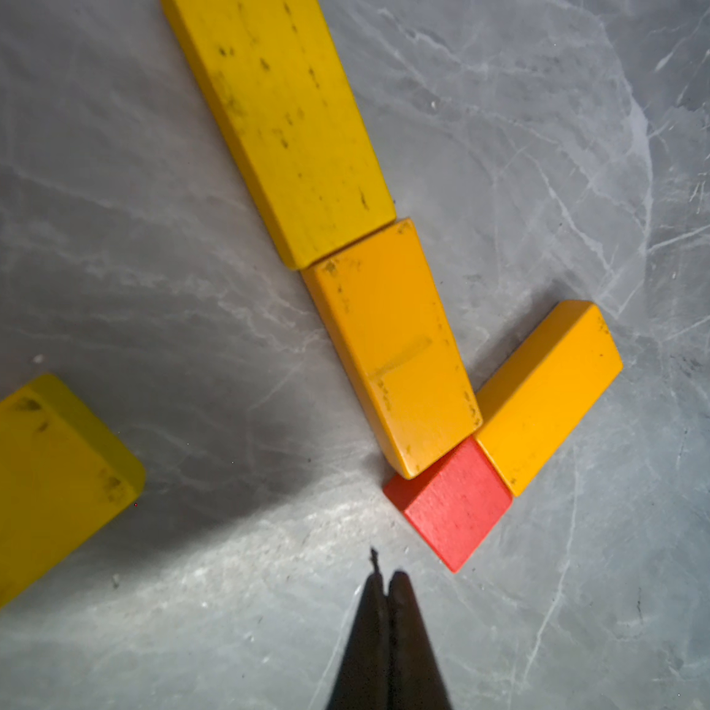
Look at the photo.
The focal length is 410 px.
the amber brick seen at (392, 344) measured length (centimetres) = 6
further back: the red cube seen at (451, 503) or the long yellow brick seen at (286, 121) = red cube
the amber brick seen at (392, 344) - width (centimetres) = 3
